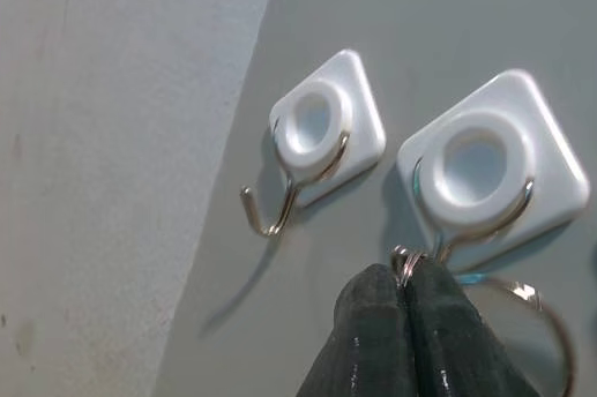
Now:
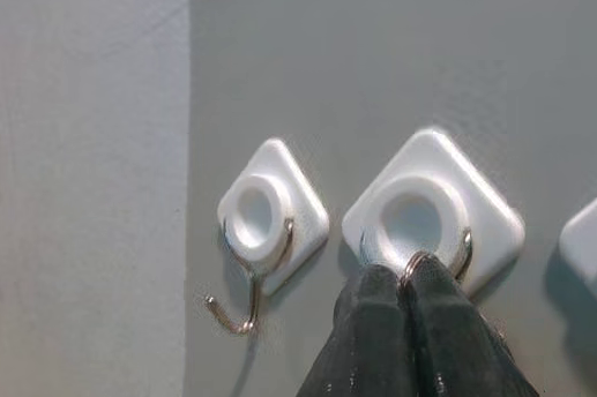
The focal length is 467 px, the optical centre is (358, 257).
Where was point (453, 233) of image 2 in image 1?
[516, 178]
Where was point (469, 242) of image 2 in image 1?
[529, 191]
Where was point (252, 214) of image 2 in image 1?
[308, 119]
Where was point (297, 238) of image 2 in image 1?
[348, 154]
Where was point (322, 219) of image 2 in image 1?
[379, 141]
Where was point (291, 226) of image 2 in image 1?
[345, 141]
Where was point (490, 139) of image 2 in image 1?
[580, 95]
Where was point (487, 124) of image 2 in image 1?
[582, 80]
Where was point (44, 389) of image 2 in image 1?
[43, 254]
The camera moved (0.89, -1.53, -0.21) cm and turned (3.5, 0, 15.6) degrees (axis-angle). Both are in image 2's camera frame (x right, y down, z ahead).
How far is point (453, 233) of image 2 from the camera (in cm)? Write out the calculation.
Match in image 1: (516, 178)
Lens distortion: small
Corrected for the turn = (516, 178) rotated by (-3.5, 0, -15.6) degrees = (491, 168)
Parallax in y = 168 - 233 = -65 px
Pixels from centre = 168 - 257 = -89 px
Depth = (focal length * move down - pixels from centre * move ahead) / parallax = (467 * (-1.53) - (-89) * (-0.21)) / (-65) = (-714.51 - 18.69) / (-65) = -733.2 / (-65) = 11.3 cm
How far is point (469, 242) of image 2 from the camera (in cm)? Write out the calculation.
Match in image 1: (529, 191)
Lens distortion: small
Corrected for the turn = (529, 191) rotated by (-3.5, 0, -15.6) degrees = (507, 177)
Parallax in y = 177 - 242 = -65 px
Pixels from centre = 177 - 257 = -80 px
Depth = (focal length * move down - pixels from centre * move ahead) / parallax = (467 * (-1.53) - (-80) * (-0.21)) / (-65) = (-714.51 - 16.8) / (-65) = -731.31 / (-65) = 11.3 cm
